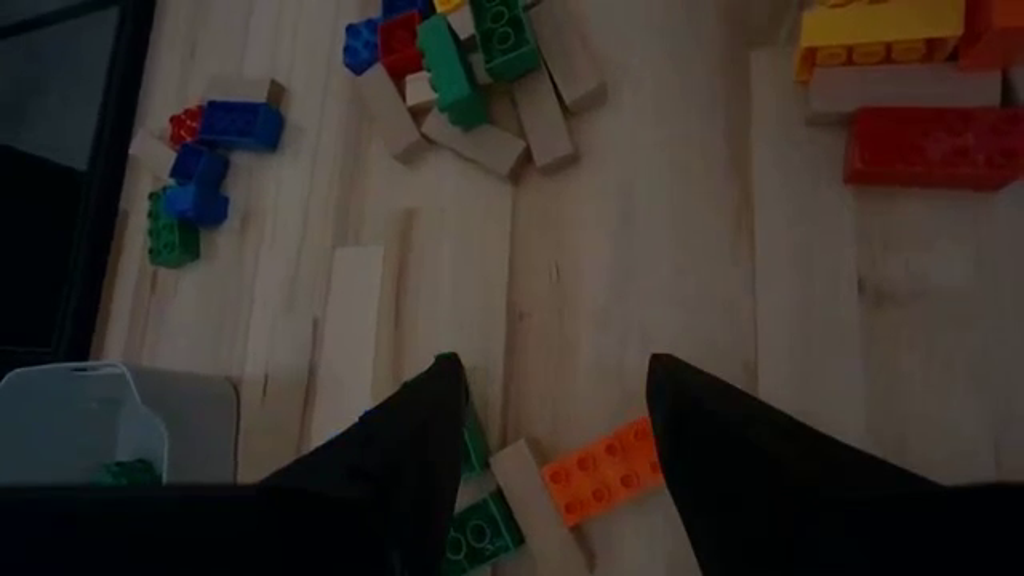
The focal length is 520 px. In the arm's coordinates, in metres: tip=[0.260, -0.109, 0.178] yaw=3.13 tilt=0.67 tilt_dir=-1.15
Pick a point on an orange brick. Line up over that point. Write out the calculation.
Orange brick: pixel (600, 477)
Going straight down, the gripper lands at: (643, 409)
Error right in the picture ≈ -0.022 m
Error up in the picture ≈ -0.034 m
Picture right, in the arm's axes = (cos(yaw), sin(yaw)) = (cos(3.13), sin(3.13)) = (-1.000, 0.012)
Picture up, in the arm's axes = (-sin(yaw), cos(yaw)) = (-0.012, -1.000)
Move = error right × picture right + error up × picture up = -0.022 × (-1.000, 0.012) + (-0.034) × (-0.012, -1.000) = (0.022, 0.034) m
New position = tip + move = (0.260, -0.109) + (0.022, 0.034) = (0.282, -0.075) m
Distance to move = √(0.022² + 0.034²) = 0.040 m
Lined up to begin with (within 0.02 m)? 0.040 ≥ 0.02, so no
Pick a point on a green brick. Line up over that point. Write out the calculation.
Green brick: pixel (474, 530)
Going straight down, the gripper lands at: (643, 409)
Error right in the picture ≈ -0.091 m
Error up in the picture ≈ -0.063 m
Picture right, in the arm's axes = (cos(yaw), sin(yaw)) = (cos(3.13), sin(3.13)) = (-1.000, 0.012)
Picture up, in the arm's axes = (-sin(yaw), cos(yaw)) = (-0.012, -1.000)
Move = error right × picture right + error up × picture up = -0.091 × (-1.000, 0.012) + (-0.063) × (-0.012, -1.000) = (0.092, 0.062) m
New position = tip + move = (0.260, -0.109) + (0.092, 0.062) = (0.352, -0.047) m
Distance to move = √(0.092² + 0.062²) = 0.111 m
Lined up to begin with (within 0.02 m)? 0.111 ≥ 0.02, so no
